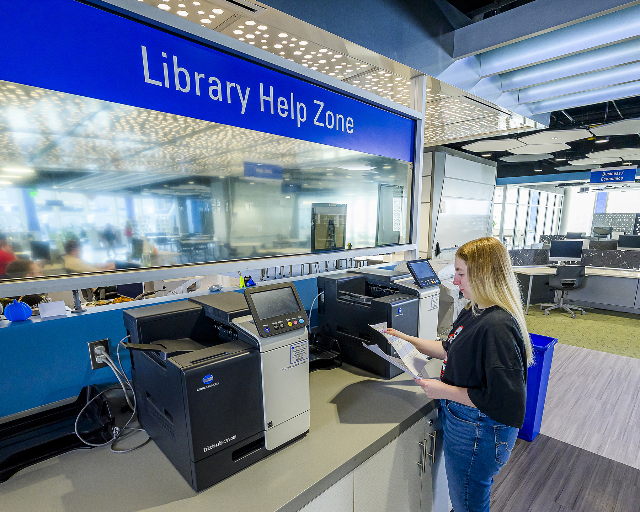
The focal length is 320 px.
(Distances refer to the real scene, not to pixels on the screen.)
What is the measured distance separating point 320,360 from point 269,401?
2.14 ft

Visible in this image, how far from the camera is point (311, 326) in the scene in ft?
6.31

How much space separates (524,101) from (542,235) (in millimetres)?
4969

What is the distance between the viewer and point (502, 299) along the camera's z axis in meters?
1.14

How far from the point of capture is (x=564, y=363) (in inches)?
147

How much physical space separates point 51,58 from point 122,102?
0.23 m

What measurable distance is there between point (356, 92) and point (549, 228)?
47.3 feet

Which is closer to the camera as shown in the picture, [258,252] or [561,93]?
[258,252]

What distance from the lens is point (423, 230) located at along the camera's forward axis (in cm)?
734

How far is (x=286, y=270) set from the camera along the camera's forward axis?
240 centimetres

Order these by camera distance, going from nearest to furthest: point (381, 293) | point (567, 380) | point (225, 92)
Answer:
point (225, 92) < point (381, 293) < point (567, 380)

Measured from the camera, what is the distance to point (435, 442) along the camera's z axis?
1.42 m

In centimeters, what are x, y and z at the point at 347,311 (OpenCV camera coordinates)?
(14, 29, 165)

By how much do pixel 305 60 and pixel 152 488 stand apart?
3217 millimetres

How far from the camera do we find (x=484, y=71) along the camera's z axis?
292cm

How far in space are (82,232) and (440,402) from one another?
1.62 meters

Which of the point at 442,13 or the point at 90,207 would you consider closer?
the point at 90,207

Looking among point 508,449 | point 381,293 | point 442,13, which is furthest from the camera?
point 442,13

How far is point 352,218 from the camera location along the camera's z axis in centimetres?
230

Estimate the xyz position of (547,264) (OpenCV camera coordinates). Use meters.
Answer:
(4.63, 0.18, 6.48)

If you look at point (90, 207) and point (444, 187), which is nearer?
point (90, 207)

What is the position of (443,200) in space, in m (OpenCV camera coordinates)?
(2.83, -1.28, 7.31)

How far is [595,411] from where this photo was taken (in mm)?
2797
